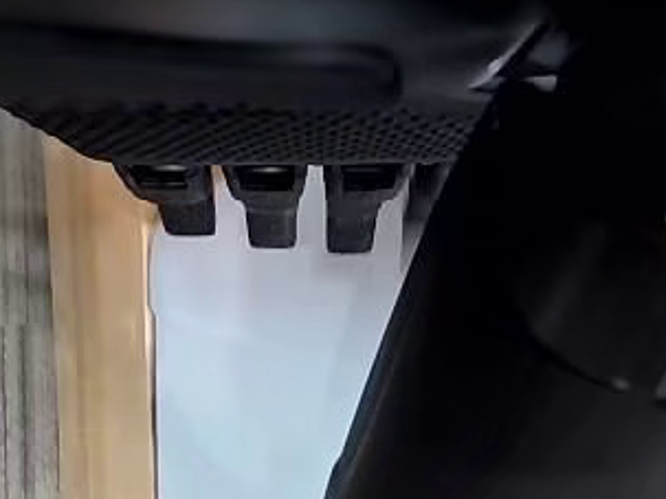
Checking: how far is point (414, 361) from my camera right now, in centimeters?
6.6 cm.
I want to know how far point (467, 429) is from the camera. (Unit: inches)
2.4 in.
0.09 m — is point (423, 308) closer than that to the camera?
Yes.
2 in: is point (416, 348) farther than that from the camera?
Yes.
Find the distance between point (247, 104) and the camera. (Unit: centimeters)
6.9 cm.
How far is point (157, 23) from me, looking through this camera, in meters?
0.056 m.
